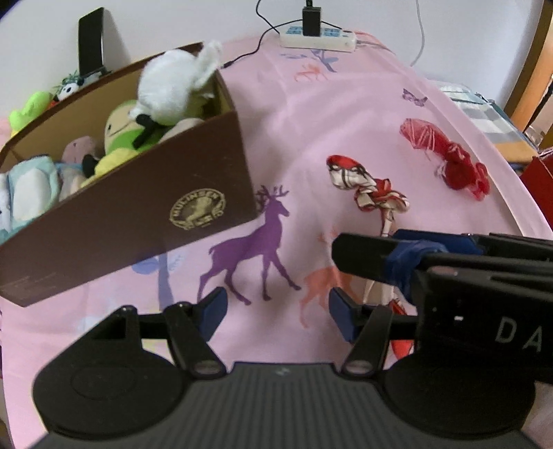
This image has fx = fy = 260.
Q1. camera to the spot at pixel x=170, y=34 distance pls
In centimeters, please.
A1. 41.5 centimeters.

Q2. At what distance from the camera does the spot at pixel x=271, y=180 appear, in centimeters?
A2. 24.8 centimeters.

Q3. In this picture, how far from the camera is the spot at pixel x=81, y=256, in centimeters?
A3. 15.3 centimeters.

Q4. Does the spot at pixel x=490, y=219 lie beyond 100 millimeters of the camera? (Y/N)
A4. Y.

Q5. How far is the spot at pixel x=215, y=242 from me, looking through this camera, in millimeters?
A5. 214 millimeters.

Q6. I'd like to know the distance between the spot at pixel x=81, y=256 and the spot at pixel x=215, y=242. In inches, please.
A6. 4.6 inches.

